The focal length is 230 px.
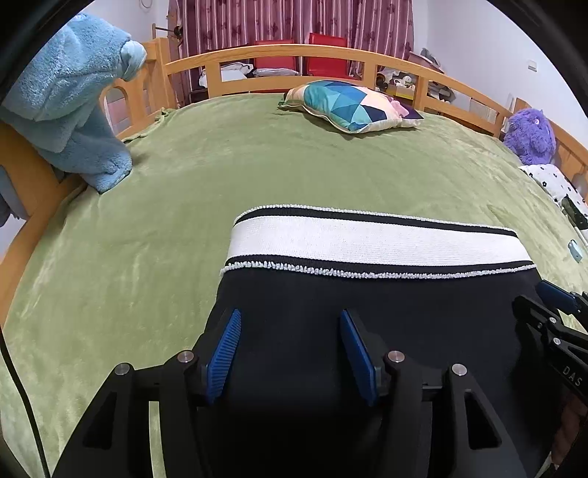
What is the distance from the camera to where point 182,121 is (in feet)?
1.957

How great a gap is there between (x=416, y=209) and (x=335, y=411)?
27.3 cm

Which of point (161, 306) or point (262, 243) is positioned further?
point (161, 306)

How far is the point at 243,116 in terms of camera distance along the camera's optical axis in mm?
566

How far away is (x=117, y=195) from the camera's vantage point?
31.2 centimetres

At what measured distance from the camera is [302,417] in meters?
0.080

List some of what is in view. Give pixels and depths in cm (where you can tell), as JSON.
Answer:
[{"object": "wooden rail", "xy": [294, 52]}, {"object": "purple plush toy", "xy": [529, 136]}, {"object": "blue plush blanket", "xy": [66, 96]}, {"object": "green bedspread", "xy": [147, 228], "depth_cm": 24.7}, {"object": "white patterned cloth", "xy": [555, 184]}, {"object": "patterned pillow", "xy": [349, 107], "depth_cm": 42.2}]

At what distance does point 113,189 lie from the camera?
329 millimetres

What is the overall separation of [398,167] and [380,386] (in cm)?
39.0

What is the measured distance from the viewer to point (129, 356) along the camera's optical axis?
0.456ft

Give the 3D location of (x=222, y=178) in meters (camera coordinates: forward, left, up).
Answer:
(0.316, 0.102, 0.116)

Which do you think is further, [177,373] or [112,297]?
[112,297]

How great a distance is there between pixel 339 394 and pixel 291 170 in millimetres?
311

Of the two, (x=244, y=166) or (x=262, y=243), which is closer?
(x=262, y=243)

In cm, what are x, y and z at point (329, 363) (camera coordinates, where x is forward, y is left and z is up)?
(9.8, -1.9, -5.1)

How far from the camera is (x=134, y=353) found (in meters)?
0.141

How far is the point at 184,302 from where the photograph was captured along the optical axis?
17.8 cm

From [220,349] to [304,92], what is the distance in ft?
2.127
